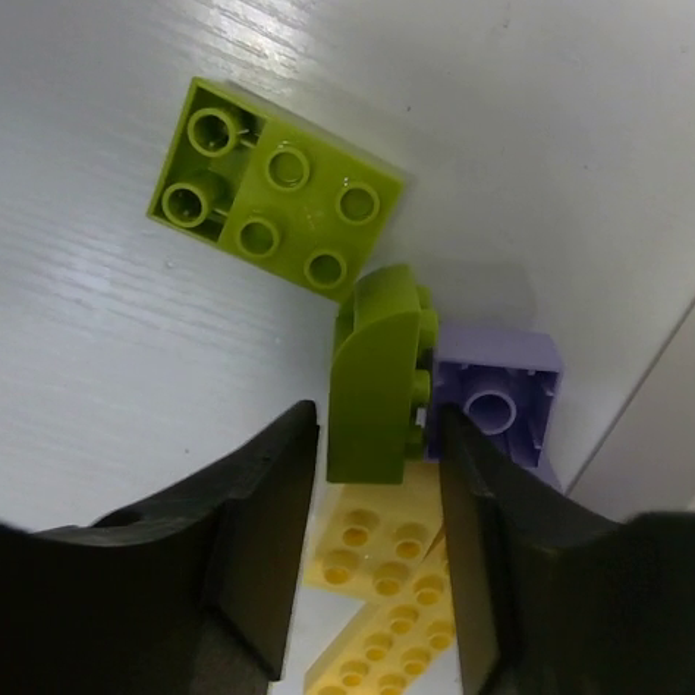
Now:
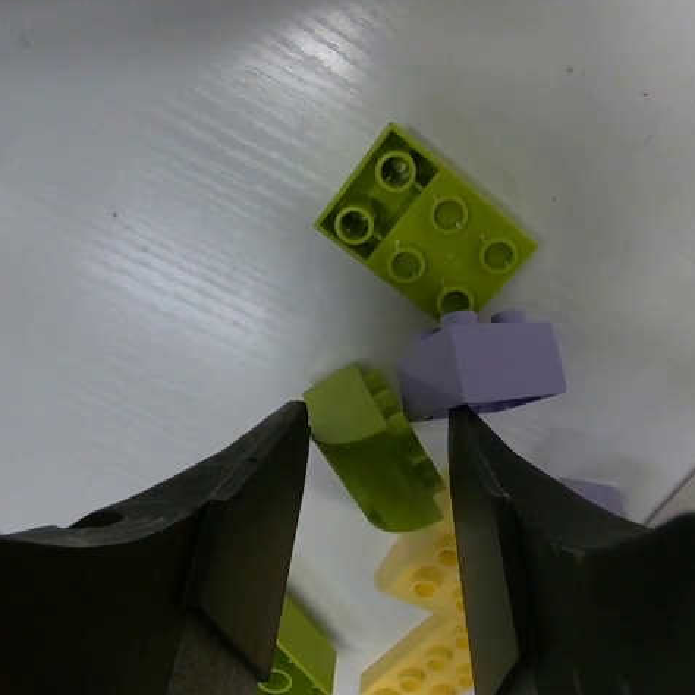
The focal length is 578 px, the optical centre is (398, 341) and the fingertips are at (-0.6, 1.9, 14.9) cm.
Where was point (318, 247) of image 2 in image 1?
[164, 235]
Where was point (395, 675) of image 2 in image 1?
[336, 670]
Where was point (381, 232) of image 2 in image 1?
[223, 205]
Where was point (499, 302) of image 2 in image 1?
[375, 258]
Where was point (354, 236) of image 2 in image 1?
[191, 218]
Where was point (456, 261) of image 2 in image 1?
[311, 221]
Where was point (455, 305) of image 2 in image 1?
[327, 272]
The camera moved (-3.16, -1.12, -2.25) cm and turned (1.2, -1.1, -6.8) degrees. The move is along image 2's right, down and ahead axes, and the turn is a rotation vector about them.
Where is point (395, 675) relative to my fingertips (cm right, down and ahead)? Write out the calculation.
In image 1: (336, 670)
Lens distortion: small
Without the rotation = (336, 670) rotated by (-1.2, 1.1, 6.8) degrees = (307, 676)
Parallax in x = 307 − 395 = -88 px
Pixels from centre = 307 − 398 = -91 px
Depth = (focal length × move right − pixels from centre × move ahead) / parallax = (578 × (-3.16) − (-91) × (-2.25)) / (-88) = (-1826.48 − 204.75) / (-88) = -2031.23 / (-88) = 23.1 cm
Right of the camera ≈ -0.1 cm
Down from the camera ≈ 13.5 cm
From the fingertips = (right, down, depth) − fingertips = (-0.1, 13.5, 23.1) − (-0.6, 1.9, 14.9) = (0.5, 11.6, 8.2) cm
Between the fingers? no
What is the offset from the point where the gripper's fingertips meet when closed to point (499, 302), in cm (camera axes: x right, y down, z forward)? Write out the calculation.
In image 1: (375, 258)
Lens distortion: small
Without the rotation = (375, 258) rotated by (-1.2, 1.1, 6.8) degrees = (395, 269)
Parallax in x = 395 − 499 = -104 px
Pixels from centre = 395 − 398 = -3 px
Depth = (focal length × move right − pixels from centre × move ahead) / parallax = (578 × (-3.16) − (-3) × (-2.25)) / (-104) = (-1826.48 − 6.75) / (-104) = -1833.23 / (-104) = 17.6 cm
Right of the camera = (x − centre x) × depth / focal length = (499 − 398) × 17.6 / 578 = 3.1 cm
Down from the camera = (y − centre y) × depth / focal length = (302 − 341) × 17.6 / 578 = -1.2 cm
From the fingertips = (right, down, depth) − fingertips = (3.1, -1.2, 17.6) − (-0.6, 1.9, 14.9) = (3.7, -3.1, 2.7) cm
Between the fingers? no
